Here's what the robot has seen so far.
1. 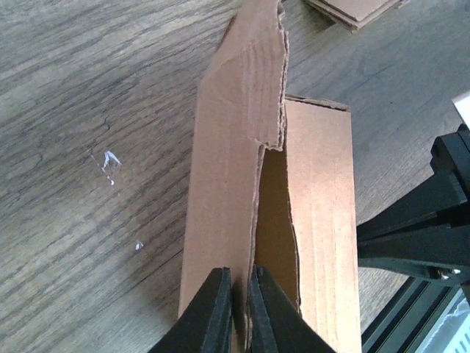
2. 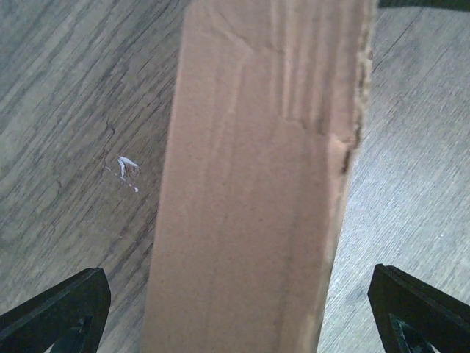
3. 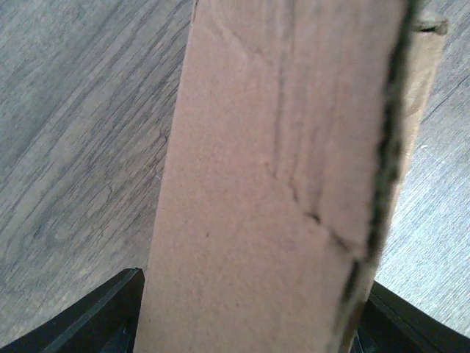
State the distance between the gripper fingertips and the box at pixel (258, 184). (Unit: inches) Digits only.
1.8
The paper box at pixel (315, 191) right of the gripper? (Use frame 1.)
yes
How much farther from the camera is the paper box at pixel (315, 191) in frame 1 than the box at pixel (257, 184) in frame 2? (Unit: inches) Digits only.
3.2
